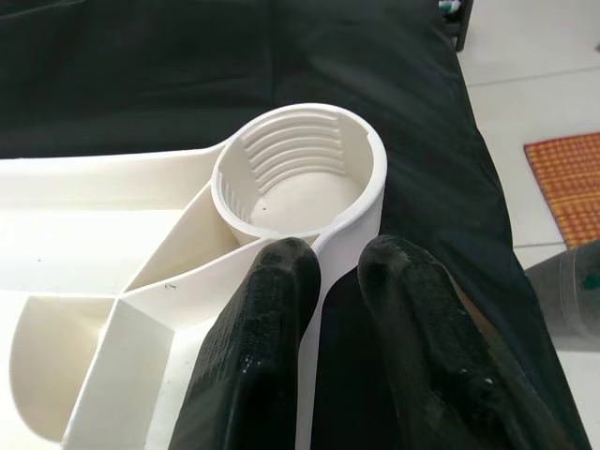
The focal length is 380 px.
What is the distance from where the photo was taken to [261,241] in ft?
0.37

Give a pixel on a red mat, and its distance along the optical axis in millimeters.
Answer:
(562, 174), 845 millimeters

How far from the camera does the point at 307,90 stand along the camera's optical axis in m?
0.21

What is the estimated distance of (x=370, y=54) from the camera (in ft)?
0.73

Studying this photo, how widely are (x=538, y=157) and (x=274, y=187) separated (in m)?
0.90

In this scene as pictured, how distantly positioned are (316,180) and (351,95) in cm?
7.1

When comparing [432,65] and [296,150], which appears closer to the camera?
[296,150]

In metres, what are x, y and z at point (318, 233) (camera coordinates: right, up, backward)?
(0.005, -0.003, -0.110)

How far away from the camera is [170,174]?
0.15 m

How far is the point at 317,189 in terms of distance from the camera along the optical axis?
0.509 ft

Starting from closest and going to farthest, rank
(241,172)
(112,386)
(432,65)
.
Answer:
(112,386) → (241,172) → (432,65)

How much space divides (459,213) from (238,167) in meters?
0.09

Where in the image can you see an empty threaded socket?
(300, 174)

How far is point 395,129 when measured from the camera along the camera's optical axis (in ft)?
0.61

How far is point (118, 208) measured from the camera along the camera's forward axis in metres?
0.18

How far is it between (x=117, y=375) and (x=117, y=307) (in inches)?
0.78

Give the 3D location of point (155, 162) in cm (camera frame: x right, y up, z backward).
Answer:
(-5.7, 2.3, -15.1)

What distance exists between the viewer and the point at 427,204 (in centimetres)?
15.8

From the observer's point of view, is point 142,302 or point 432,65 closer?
point 142,302
